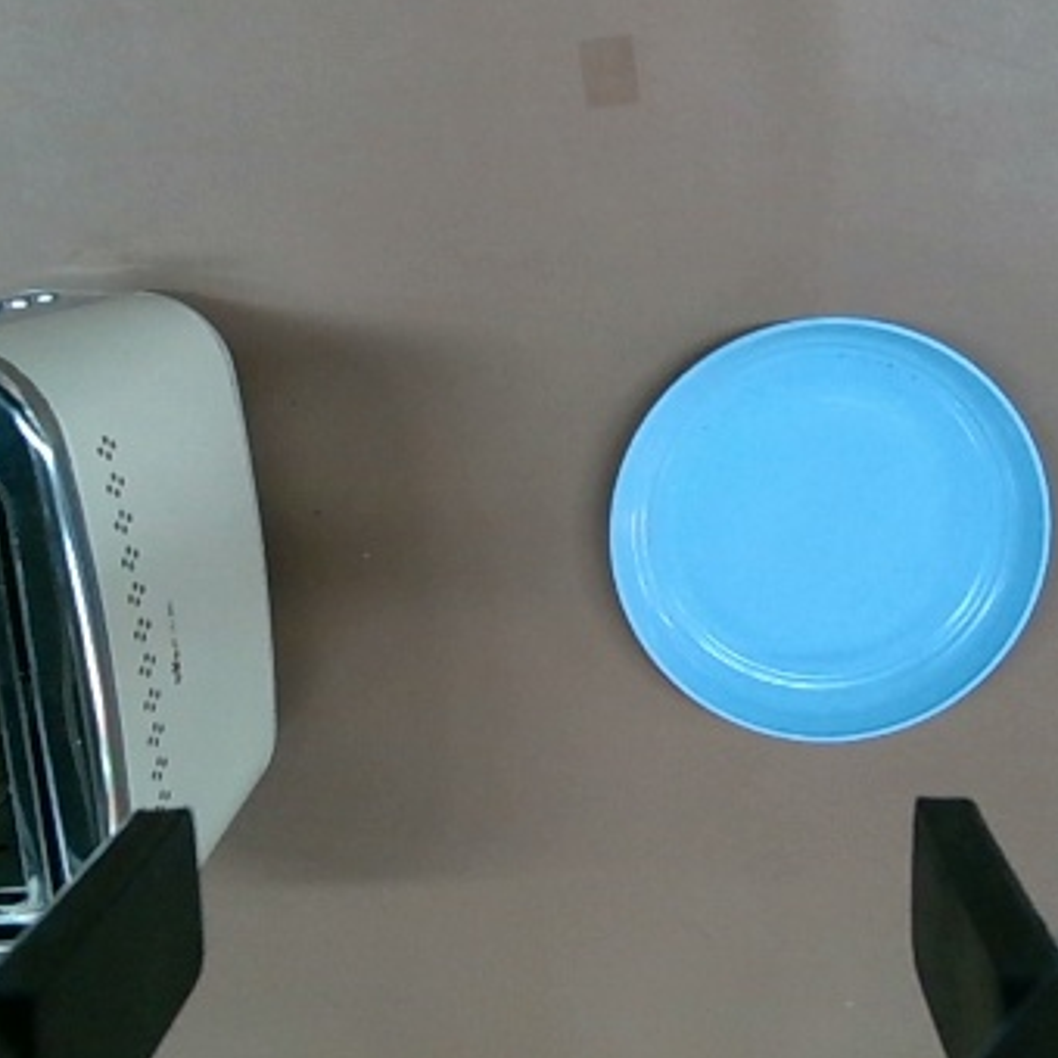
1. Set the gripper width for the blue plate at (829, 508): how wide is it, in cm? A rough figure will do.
About 20 centimeters.
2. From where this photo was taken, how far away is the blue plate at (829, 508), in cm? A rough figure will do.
It's roughly 56 centimeters from the lens.
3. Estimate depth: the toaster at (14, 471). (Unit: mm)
The camera is 377 millimeters from the toaster at (14, 471).
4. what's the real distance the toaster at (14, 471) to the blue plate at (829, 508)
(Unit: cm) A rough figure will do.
~34 centimeters
